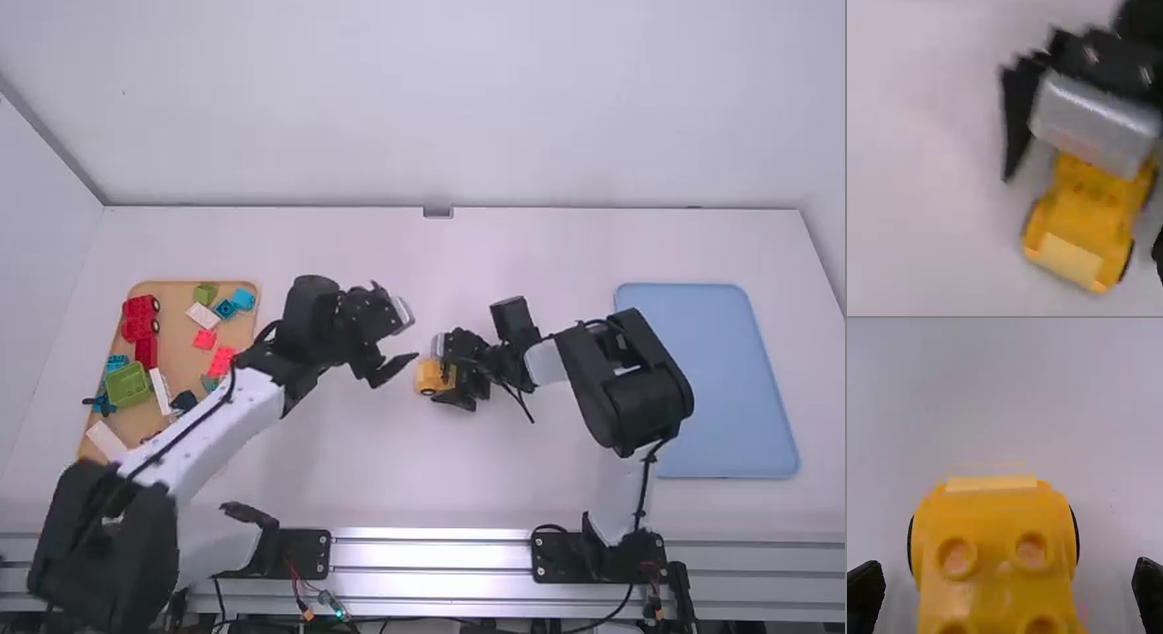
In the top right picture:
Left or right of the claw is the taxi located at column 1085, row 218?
Right, no doubt.
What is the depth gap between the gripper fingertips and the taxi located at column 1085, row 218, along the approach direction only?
About 9.4cm.
